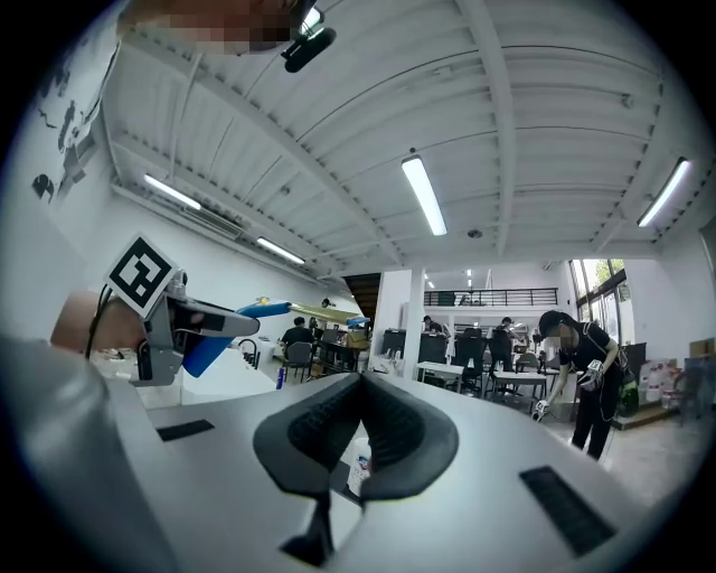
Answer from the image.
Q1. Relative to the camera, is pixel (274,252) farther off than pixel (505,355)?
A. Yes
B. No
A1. A

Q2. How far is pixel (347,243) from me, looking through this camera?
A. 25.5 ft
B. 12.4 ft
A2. B

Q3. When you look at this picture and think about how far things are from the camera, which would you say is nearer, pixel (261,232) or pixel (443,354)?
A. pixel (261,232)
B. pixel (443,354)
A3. B

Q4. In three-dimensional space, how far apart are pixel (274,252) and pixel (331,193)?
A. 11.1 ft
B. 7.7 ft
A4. A

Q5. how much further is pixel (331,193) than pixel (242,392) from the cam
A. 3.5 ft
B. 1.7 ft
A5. A

